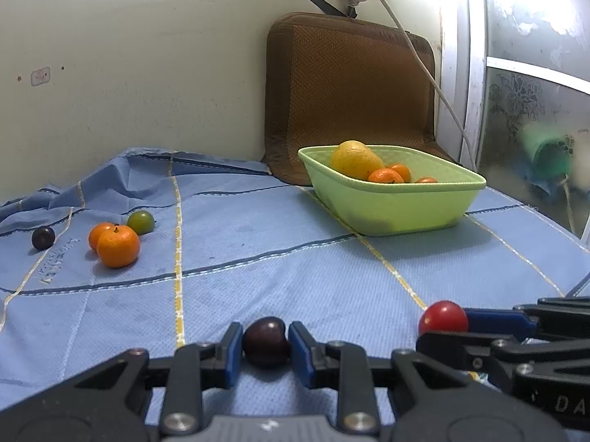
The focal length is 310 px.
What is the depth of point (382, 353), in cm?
15.6
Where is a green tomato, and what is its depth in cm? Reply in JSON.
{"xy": [140, 222], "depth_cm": 27.2}
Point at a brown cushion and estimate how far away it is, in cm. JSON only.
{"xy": [348, 89], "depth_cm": 45.0}
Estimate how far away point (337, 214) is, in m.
0.296
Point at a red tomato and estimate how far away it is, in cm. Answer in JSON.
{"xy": [443, 315], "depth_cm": 14.3}
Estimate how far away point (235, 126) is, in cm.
45.4
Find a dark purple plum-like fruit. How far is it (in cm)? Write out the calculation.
Position in the image: (266, 342)
Edges: (260, 318), (270, 369)
Apparent span = sqrt((270 - 260)^2 + (369 - 318)^2) = 52 px
Real span: about 2.6 cm
Depth = focal length * real span / apparent span = 310 * 2.6 / 52 = 15.5 cm
